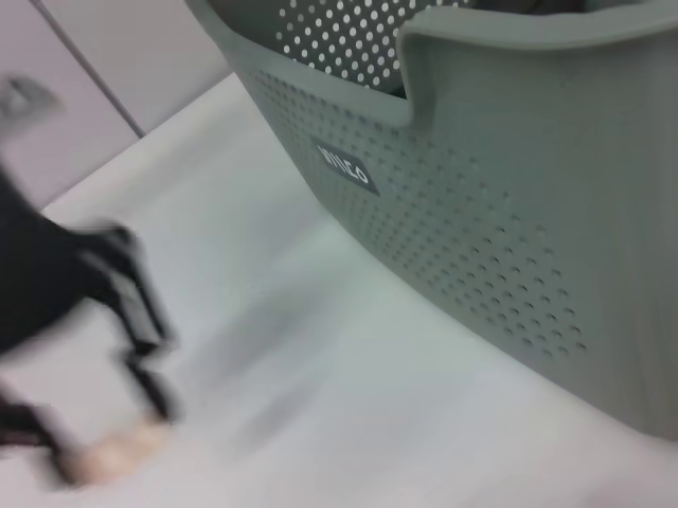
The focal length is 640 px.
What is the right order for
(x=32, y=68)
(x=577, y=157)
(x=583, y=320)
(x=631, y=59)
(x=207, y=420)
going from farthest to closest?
1. (x=32, y=68)
2. (x=207, y=420)
3. (x=583, y=320)
4. (x=577, y=157)
5. (x=631, y=59)

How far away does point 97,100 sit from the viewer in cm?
66.5

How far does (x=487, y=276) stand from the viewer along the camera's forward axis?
0.827 feet

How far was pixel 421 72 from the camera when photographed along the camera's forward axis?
170 mm

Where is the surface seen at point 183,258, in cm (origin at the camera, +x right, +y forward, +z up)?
(-12.5, 49.9, -0.1)

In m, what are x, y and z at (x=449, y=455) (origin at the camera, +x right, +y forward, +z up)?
(0.047, 0.294, -0.090)

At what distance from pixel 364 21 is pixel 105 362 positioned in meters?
0.305

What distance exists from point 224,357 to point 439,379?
0.148 m

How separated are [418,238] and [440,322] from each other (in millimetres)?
79

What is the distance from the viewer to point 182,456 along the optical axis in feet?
1.199

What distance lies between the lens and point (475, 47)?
14.4 centimetres

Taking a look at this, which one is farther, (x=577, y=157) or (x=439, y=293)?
(x=439, y=293)

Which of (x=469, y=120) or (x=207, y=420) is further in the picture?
(x=207, y=420)

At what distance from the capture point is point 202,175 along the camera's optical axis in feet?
1.895

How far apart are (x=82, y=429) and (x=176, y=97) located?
1.320 feet

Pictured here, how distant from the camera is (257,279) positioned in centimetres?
44.1

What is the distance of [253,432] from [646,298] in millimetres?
233

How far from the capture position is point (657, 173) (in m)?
0.147

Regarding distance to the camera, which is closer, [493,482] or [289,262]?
[493,482]

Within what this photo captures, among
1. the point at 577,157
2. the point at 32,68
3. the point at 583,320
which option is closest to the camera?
the point at 577,157

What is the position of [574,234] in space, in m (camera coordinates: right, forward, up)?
(0.064, 0.181, 0.007)

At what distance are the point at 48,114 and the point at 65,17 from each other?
9.6 centimetres

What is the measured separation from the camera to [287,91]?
11.81 inches
